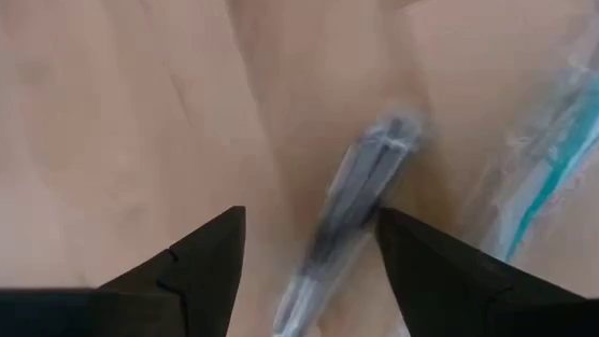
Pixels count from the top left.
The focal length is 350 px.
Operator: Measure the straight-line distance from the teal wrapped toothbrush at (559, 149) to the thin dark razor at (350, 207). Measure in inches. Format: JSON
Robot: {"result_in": 2.3}
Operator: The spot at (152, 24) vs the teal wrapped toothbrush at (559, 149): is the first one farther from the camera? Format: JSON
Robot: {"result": true}
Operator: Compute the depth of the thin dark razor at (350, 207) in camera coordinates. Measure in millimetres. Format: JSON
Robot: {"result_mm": 110}
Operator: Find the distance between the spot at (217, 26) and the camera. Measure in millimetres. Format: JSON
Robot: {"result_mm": 112}
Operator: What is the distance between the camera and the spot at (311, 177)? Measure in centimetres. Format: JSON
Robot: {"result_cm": 11.4}
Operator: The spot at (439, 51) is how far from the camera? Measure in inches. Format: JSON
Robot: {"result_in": 3.9}
